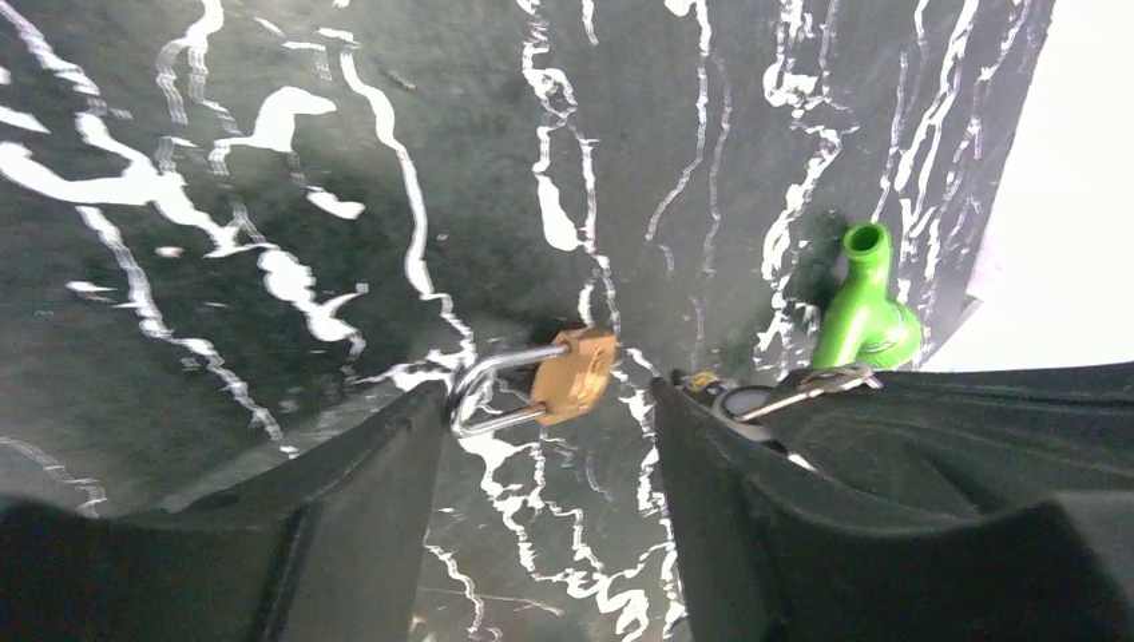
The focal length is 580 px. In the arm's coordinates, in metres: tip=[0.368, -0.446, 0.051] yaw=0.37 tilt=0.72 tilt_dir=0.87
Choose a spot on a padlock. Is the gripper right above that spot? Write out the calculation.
Padlock: pixel (573, 375)
Going straight down, the gripper lands at: (480, 340)
Offset right in the image ~ 0.024 m
Offset up in the image ~ -0.015 m
Image right, in the arm's axes = (cos(yaw), sin(yaw)) = (cos(0.37), sin(0.37)) = (0.932, 0.362)
Image up, in the arm's axes = (-sin(yaw), cos(yaw)) = (-0.362, 0.932)
Move = offset right * image right + offset up * image up = 0.024 * (0.932, 0.362) + (-0.015) * (-0.362, 0.932) = (0.028, -0.005) m
Target = tip + move = (0.368, -0.446) + (0.028, -0.005) = (0.396, -0.451) m
Length of the move = sqrt(0.028**2 + (-0.005)**2) = 0.028 m
Lined up (within 0.02 m)? 0.028 >= 0.02, so no
